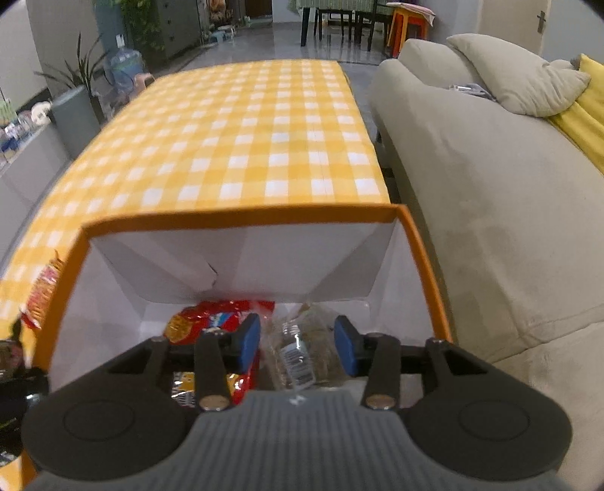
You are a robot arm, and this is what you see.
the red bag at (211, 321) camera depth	21.1 cm
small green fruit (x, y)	small green fruit not found
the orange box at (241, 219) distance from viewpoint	16.2 cm
